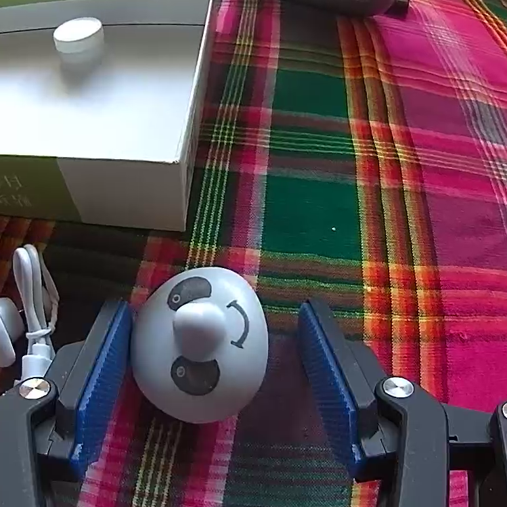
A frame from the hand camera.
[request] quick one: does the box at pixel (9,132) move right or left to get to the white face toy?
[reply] right
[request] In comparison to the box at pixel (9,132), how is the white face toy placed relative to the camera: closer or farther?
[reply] closer
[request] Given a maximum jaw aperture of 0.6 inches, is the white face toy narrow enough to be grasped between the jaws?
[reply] No.
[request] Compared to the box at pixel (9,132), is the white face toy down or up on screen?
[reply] down
